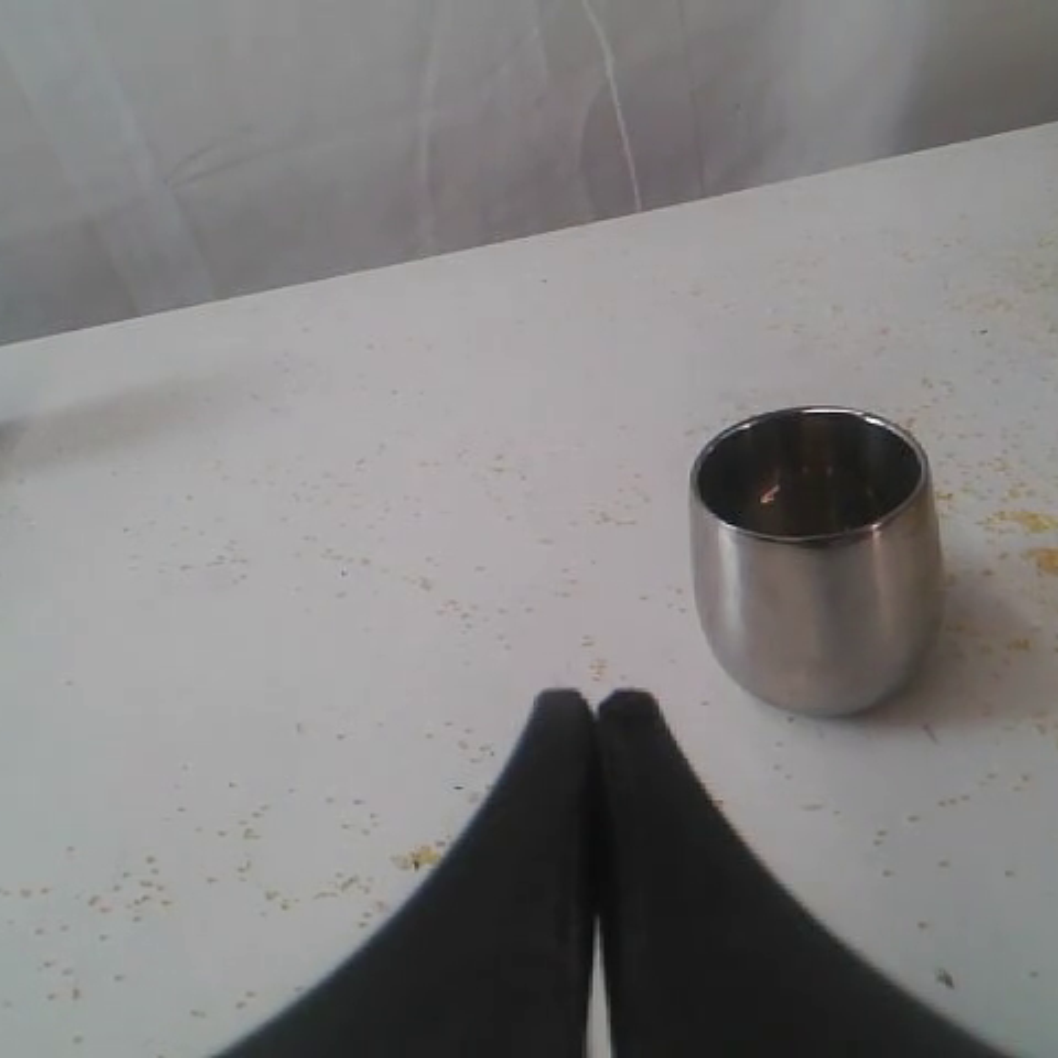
the cup measured width ... 0.069 m
